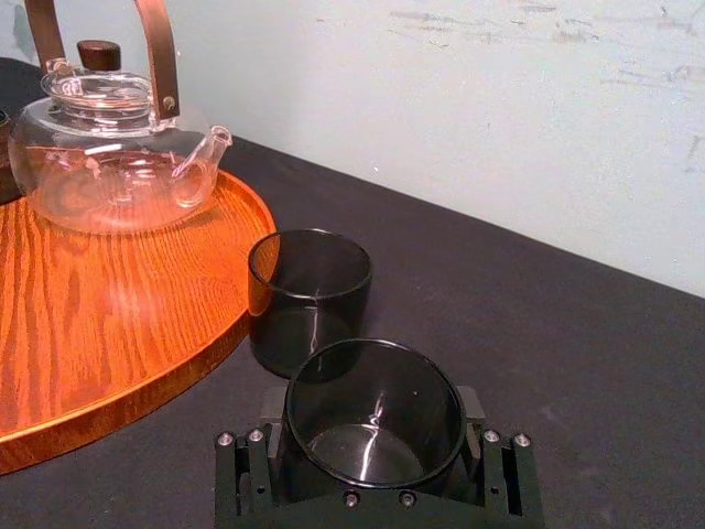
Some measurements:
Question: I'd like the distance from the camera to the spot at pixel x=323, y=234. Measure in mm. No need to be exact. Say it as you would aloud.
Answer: Two hundred fifty-five millimetres

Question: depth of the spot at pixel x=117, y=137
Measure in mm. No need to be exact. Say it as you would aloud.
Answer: Two hundred eighty-seven millimetres

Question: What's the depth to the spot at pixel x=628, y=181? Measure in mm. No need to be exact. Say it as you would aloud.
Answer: Three hundred fifty-two millimetres

